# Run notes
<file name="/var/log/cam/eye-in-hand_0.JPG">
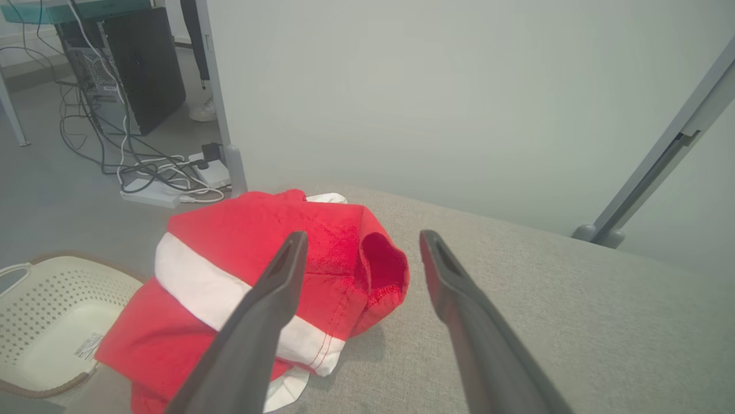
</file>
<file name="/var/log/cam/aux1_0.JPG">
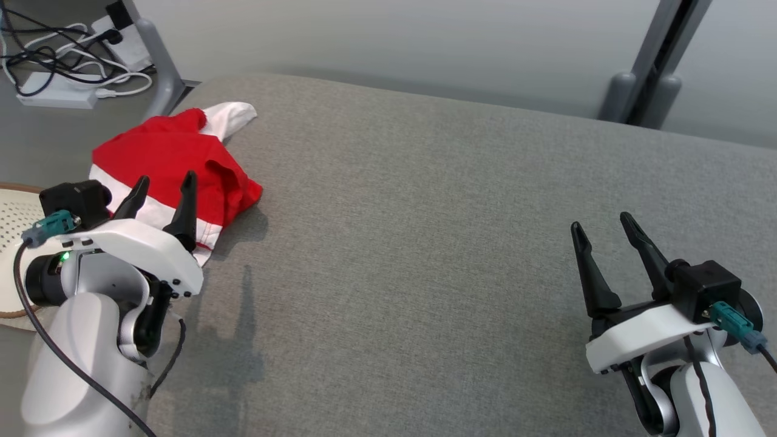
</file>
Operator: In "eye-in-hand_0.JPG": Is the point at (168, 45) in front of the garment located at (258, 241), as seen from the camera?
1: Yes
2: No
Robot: 2: No
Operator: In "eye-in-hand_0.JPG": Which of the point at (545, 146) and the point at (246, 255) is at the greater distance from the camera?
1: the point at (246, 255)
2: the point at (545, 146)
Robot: 2: the point at (545, 146)
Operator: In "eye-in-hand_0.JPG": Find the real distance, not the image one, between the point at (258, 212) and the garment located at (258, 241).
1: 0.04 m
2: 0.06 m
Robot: 1: 0.04 m
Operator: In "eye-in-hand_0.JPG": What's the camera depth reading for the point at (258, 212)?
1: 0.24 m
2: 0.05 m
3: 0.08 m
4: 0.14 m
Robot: 1: 0.24 m
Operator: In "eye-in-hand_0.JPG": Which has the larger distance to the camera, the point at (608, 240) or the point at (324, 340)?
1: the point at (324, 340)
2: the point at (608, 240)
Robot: 2: the point at (608, 240)
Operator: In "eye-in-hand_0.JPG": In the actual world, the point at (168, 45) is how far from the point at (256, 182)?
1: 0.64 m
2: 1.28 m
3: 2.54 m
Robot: 2: 1.28 m
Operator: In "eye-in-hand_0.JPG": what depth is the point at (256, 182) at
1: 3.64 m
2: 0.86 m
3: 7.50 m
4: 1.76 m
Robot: 2: 0.86 m
